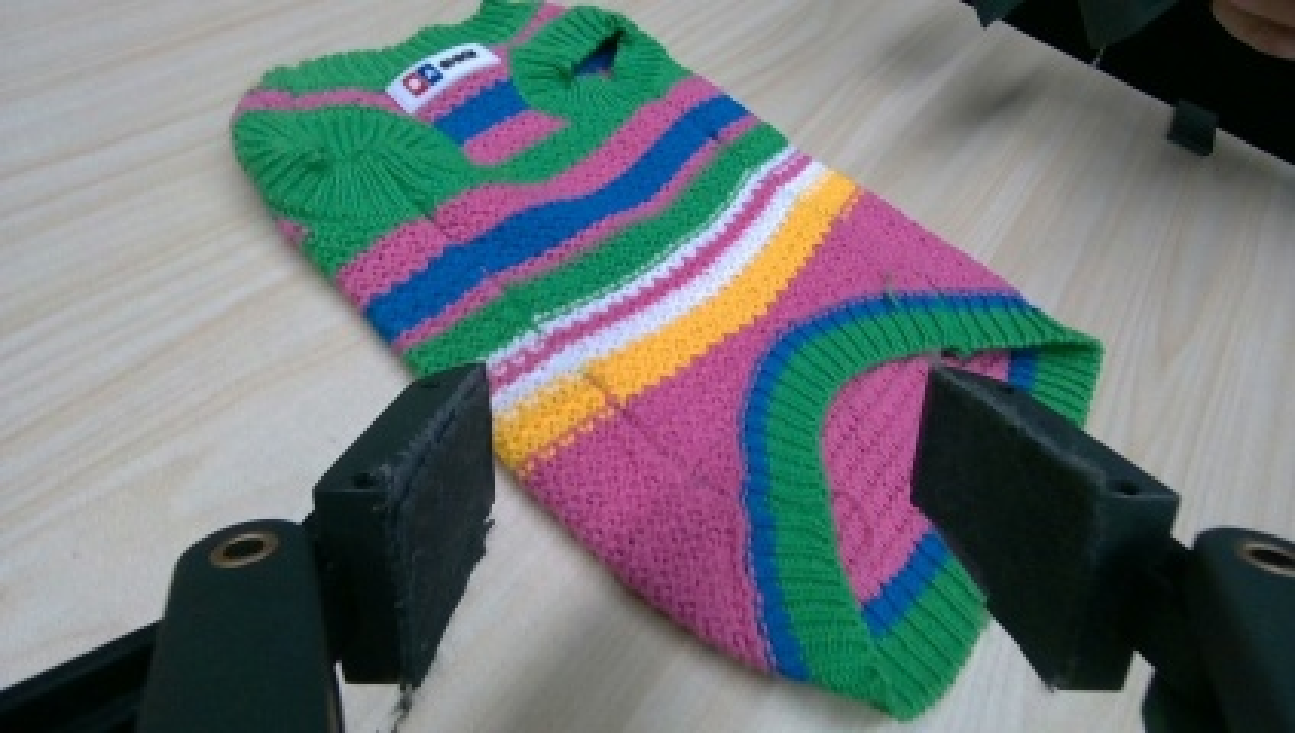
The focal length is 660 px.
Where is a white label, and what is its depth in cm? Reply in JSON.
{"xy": [450, 65], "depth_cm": 22.6}
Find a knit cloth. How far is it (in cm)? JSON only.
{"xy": [572, 230], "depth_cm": 19.8}
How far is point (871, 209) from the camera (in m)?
0.232
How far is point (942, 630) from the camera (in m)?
0.154
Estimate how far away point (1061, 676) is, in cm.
7.2
